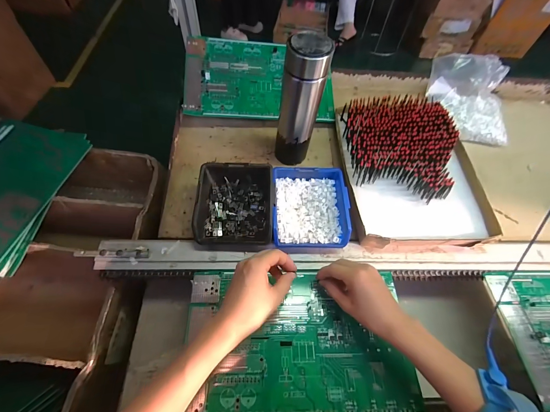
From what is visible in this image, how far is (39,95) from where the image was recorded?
1.425 metres

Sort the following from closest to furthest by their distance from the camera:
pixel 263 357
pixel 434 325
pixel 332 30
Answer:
pixel 263 357 → pixel 434 325 → pixel 332 30

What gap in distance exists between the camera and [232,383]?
1.098 feet

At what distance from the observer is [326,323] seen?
0.377m

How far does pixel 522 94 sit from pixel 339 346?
2.610 feet

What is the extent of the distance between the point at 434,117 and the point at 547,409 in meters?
0.460

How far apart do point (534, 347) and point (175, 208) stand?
582mm

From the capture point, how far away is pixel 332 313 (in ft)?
1.262

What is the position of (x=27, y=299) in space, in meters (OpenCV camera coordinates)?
(-0.500, 0.189, 0.535)

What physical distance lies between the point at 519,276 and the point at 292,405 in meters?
0.409

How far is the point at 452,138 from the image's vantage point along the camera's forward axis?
0.472 metres

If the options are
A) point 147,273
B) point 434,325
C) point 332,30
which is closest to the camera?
point 147,273

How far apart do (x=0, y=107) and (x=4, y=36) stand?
32.1 centimetres

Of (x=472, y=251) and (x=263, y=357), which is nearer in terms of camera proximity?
(x=263, y=357)

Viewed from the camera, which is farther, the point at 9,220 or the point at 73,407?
the point at 9,220

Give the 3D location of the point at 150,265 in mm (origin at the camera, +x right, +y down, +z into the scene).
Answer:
(-190, 91, 403)

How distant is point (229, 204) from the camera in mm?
450

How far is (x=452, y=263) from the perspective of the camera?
437 mm

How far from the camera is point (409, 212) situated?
452mm

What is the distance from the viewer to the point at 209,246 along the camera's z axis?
1.364 feet

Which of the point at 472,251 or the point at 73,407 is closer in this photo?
the point at 73,407

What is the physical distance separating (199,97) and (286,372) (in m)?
0.491

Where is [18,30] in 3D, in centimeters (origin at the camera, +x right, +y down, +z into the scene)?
(-122.2, -84.0, 126.2)
